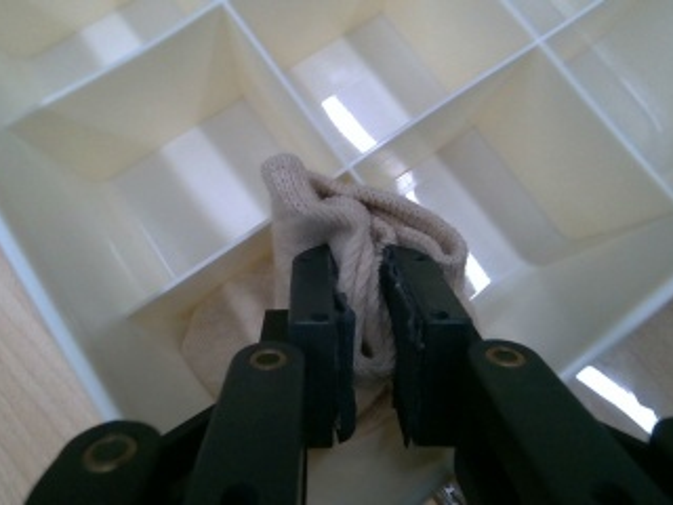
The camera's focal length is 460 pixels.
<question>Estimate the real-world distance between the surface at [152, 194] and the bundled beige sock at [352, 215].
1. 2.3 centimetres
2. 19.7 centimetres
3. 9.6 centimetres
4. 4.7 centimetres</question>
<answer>3. 9.6 centimetres</answer>
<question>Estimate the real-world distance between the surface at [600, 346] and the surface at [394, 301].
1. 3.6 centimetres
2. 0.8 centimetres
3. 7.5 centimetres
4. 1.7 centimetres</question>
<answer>1. 3.6 centimetres</answer>
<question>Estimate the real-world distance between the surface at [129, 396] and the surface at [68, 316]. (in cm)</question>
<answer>1.8 centimetres</answer>
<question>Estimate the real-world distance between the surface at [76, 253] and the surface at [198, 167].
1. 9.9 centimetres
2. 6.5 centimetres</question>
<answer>2. 6.5 centimetres</answer>
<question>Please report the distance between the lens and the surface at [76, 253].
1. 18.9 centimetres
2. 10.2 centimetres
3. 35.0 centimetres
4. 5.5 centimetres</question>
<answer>2. 10.2 centimetres</answer>
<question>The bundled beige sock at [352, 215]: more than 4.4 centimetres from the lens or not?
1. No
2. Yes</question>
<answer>2. Yes</answer>
